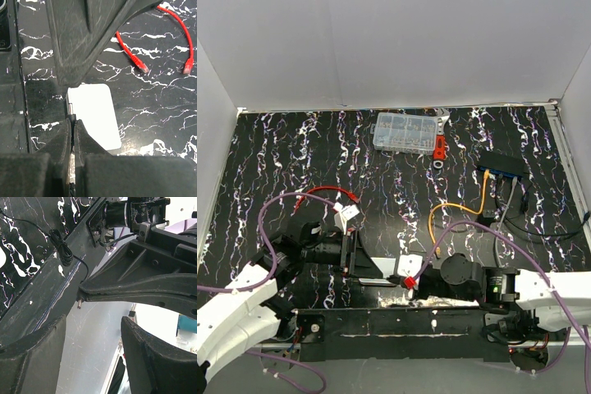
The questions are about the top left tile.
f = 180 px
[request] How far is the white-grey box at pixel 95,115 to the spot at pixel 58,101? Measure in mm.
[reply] 65 mm.
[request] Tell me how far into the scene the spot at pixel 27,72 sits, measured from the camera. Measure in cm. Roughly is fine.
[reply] 29 cm.
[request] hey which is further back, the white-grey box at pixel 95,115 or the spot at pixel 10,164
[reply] The white-grey box at pixel 95,115.
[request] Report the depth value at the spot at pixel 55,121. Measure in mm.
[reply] 270 mm.
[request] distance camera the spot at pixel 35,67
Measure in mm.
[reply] 293 mm.
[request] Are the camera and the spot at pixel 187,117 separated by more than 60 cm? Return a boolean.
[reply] False
